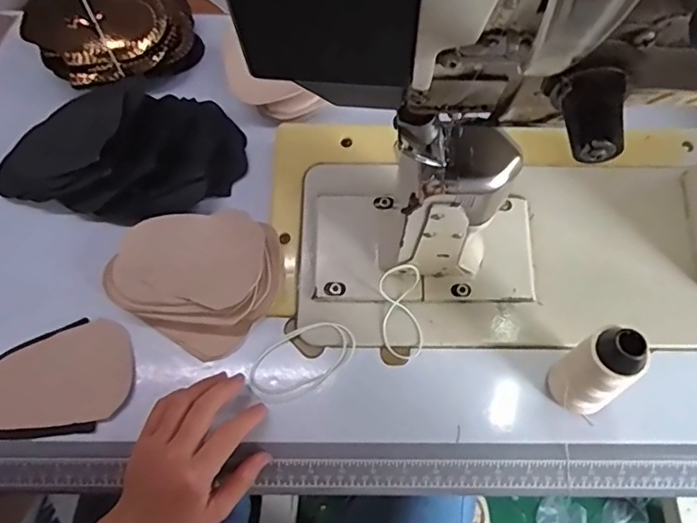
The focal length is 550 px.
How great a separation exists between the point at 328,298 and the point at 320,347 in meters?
0.043

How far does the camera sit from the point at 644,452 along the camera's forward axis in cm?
43.2

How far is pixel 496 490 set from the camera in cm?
44.9

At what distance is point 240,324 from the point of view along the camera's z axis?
0.489 m

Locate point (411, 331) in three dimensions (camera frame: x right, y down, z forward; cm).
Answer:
(5.6, 6.2, 48.5)

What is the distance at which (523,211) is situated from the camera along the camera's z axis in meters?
0.512

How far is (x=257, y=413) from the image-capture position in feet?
1.483

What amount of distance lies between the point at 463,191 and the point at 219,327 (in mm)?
254

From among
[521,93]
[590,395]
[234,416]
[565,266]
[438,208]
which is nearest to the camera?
[521,93]

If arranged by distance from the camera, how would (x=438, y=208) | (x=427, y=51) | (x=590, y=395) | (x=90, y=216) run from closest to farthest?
(x=427, y=51) → (x=438, y=208) → (x=590, y=395) → (x=90, y=216)

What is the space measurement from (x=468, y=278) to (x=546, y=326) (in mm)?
80

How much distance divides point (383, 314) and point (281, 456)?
144 millimetres

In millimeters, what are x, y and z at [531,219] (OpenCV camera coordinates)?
(173, -39, 513)

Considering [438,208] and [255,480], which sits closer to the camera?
[438,208]

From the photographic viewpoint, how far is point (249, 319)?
0.491m

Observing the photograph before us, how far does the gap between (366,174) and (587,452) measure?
1.012ft

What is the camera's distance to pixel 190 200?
54.4 centimetres

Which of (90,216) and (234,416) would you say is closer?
(234,416)

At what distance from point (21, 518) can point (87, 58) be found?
2.679ft

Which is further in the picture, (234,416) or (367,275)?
(367,275)

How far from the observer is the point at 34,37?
0.586 meters

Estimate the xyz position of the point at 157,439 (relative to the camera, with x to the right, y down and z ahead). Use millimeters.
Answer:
(-143, 133, 424)

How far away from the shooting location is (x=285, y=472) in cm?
45.2
